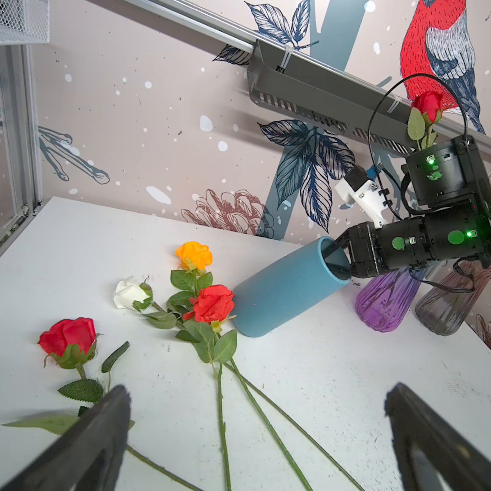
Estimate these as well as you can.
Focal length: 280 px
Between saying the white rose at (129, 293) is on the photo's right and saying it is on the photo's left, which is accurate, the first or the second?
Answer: the second
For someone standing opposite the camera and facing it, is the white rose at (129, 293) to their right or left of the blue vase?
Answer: right
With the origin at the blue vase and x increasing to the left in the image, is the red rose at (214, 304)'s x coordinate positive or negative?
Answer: positive
